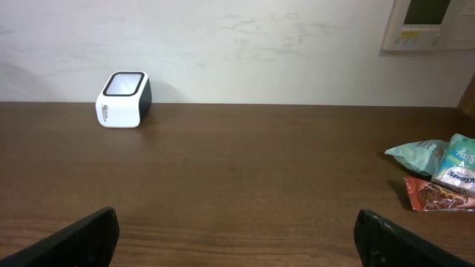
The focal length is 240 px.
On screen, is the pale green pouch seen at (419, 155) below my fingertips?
No.
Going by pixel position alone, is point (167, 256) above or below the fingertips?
Below.
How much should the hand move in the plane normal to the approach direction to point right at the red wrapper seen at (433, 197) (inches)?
Right 10 inches and down 5 inches.
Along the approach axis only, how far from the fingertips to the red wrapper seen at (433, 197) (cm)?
~18 centimetres.
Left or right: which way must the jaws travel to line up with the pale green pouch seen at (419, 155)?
Right.
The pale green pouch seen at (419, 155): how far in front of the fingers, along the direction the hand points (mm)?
~257 millimetres.
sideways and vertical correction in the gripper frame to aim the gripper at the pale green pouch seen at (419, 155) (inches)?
Right 11 inches and down 5 inches.
